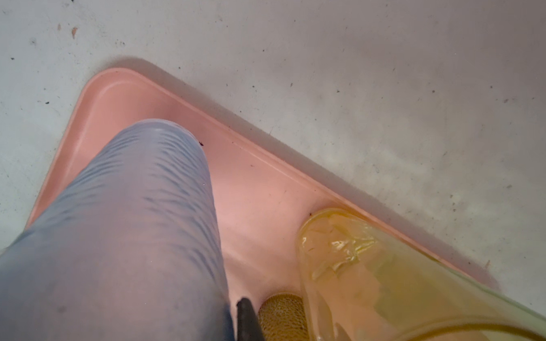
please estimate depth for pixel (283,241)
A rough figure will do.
23 centimetres

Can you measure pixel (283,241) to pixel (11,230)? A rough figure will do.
24 centimetres

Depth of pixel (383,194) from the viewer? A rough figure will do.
24 centimetres

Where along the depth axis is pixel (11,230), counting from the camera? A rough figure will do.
21 centimetres

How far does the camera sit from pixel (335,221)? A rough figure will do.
22 centimetres

